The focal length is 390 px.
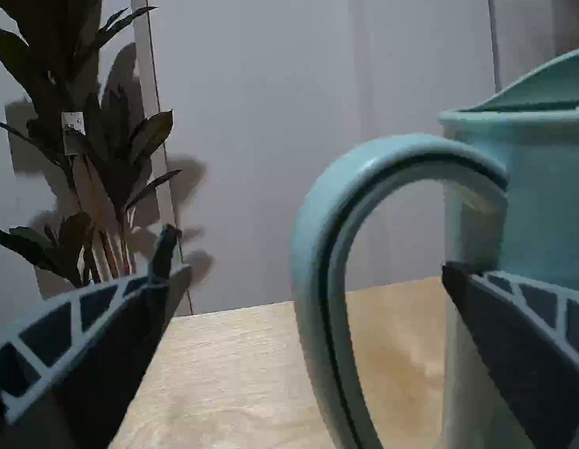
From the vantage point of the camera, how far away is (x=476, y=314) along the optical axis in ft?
0.299

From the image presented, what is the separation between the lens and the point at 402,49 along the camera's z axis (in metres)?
1.283

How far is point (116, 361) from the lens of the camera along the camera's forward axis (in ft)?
0.270

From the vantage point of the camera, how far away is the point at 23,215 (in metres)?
1.339

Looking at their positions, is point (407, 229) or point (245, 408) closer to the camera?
point (245, 408)

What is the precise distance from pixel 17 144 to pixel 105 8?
55.4 centimetres

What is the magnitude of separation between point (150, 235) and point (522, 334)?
4.734 feet

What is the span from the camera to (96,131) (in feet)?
3.885

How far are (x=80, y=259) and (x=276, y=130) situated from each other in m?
0.823

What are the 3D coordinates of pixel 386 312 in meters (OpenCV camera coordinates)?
(0.100, 0.094, 0.405)

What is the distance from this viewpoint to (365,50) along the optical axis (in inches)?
51.55

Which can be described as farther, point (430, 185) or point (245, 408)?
point (430, 185)

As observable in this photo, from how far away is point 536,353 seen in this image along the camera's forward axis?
0.071 metres

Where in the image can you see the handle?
(322, 293)

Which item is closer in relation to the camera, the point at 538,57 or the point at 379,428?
the point at 379,428

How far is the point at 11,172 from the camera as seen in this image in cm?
141.9

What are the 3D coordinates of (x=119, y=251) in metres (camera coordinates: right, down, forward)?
(-0.587, 0.102, 1.357)

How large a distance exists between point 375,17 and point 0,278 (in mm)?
1793
